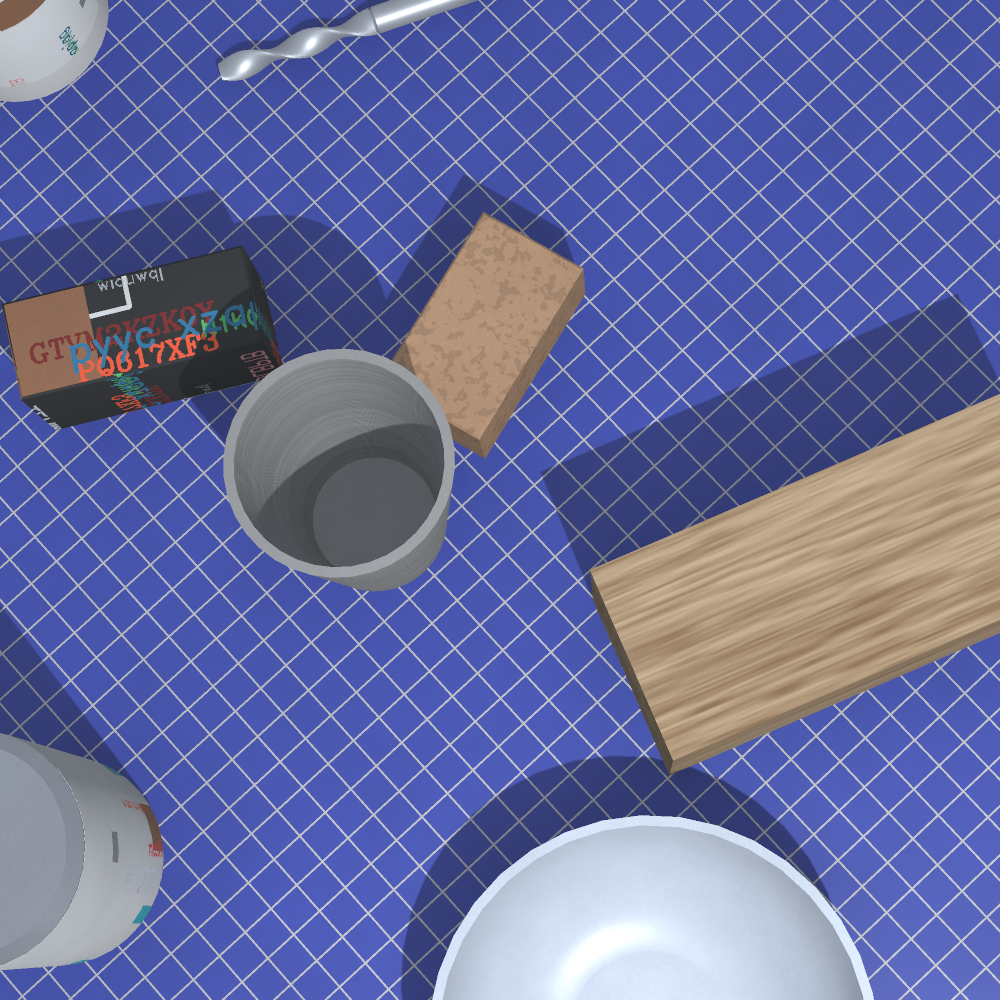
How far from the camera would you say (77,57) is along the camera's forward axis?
0.812m

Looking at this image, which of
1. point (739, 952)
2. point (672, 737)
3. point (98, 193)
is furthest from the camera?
point (98, 193)

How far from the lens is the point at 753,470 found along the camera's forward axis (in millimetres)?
788

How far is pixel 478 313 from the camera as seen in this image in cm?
76.8

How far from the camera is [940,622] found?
704 mm

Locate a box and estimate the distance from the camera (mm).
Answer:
[142,338], 757 mm

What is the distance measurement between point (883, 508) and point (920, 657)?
47 mm

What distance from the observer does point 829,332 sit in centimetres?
79.5

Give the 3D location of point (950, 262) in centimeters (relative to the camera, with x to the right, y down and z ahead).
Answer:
(14.8, -7.8, 79.7)

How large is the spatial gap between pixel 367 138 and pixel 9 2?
130mm

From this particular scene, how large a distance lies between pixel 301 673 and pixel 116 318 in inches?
5.07

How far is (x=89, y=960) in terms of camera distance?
30.42 inches

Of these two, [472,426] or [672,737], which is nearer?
[672,737]

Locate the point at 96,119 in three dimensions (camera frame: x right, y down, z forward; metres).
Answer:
(-0.137, -0.129, 0.821)

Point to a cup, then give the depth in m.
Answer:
(342,469), 0.792 m

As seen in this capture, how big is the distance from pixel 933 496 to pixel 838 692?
0.064m

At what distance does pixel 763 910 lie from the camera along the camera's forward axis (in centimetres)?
74.7

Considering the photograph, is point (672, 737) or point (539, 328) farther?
point (539, 328)

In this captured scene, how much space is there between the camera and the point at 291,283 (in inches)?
31.79
